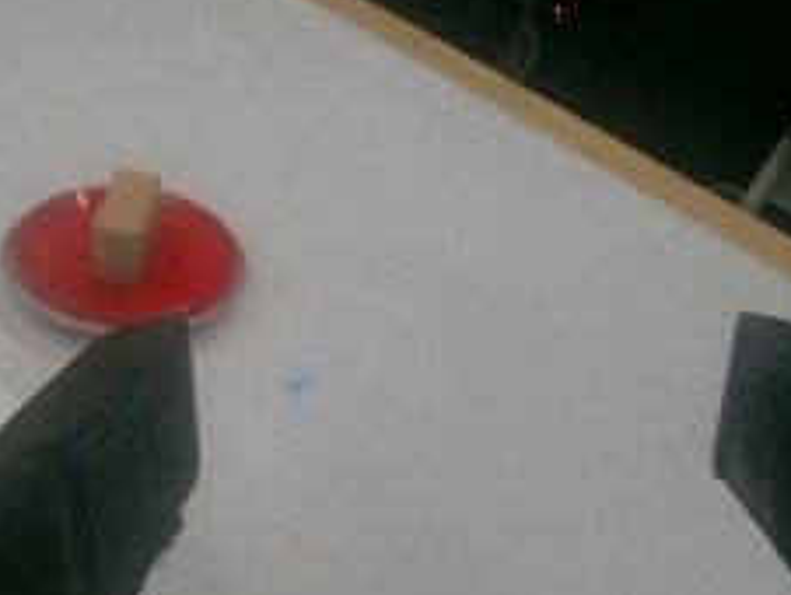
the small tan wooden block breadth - 16mm
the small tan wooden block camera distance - 233mm
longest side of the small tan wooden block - 37mm
